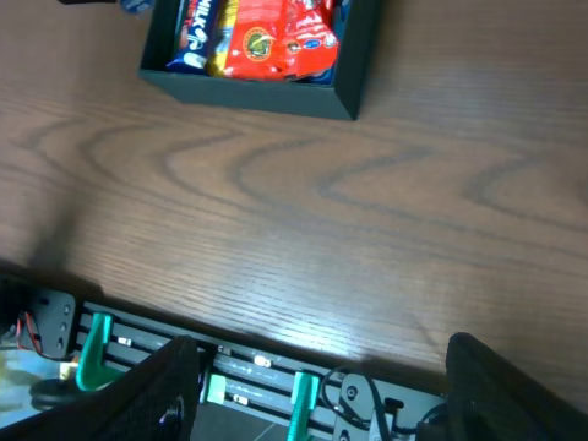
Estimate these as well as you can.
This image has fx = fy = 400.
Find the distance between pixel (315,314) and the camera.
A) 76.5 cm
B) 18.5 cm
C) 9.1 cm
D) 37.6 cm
D
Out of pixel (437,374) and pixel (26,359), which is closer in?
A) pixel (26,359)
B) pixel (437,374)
B
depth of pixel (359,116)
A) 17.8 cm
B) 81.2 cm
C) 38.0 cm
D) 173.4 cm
C
